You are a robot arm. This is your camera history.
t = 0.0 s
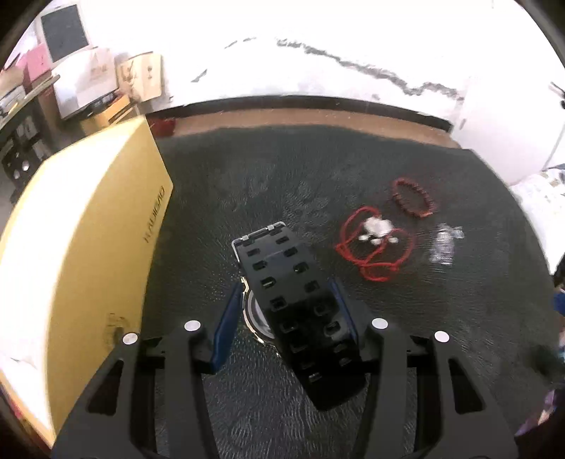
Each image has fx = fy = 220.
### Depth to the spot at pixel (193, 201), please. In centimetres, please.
25.0 cm

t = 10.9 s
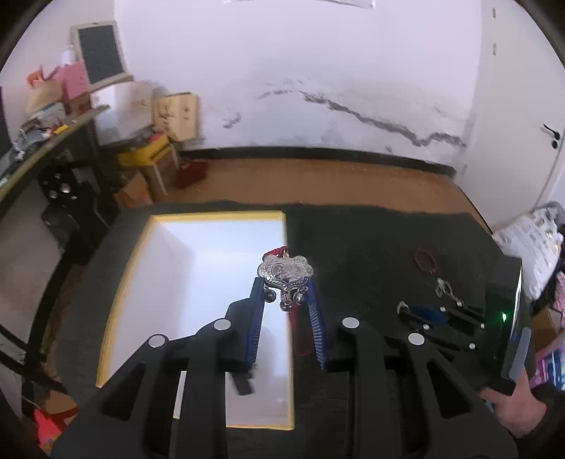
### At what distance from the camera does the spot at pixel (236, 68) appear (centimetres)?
113.9 cm

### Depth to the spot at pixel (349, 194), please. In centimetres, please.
132.7 cm

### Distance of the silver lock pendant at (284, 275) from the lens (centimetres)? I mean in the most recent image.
12.4 cm

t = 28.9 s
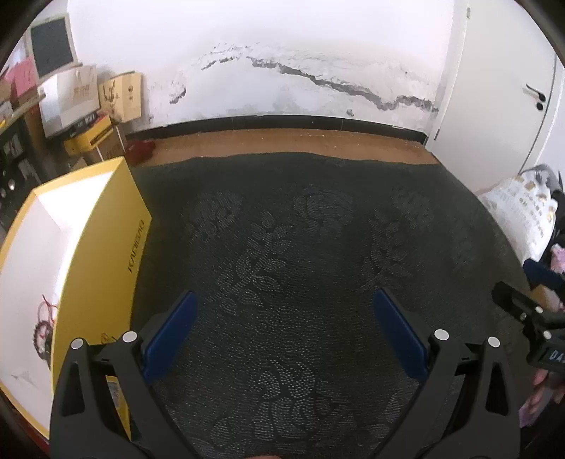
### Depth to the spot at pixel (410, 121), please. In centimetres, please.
140.3 cm

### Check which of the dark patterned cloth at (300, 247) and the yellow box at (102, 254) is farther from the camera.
the dark patterned cloth

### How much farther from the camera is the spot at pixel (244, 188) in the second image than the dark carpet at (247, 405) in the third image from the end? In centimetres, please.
123.9 cm

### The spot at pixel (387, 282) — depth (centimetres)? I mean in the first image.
18.9 cm

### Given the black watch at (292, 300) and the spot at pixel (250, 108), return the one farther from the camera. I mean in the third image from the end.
the spot at pixel (250, 108)

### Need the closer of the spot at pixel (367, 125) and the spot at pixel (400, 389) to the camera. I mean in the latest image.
the spot at pixel (400, 389)

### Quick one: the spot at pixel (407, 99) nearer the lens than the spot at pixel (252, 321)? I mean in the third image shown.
no

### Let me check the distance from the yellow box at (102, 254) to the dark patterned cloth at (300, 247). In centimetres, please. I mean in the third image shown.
22.0 cm

